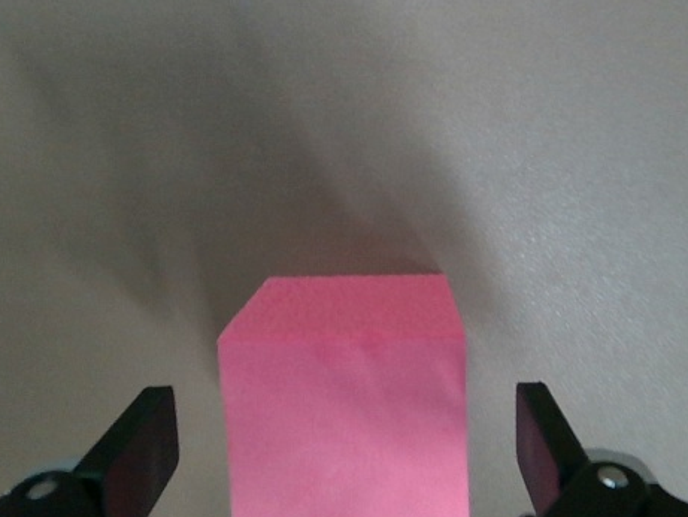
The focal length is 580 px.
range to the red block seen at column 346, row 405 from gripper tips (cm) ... 3.0
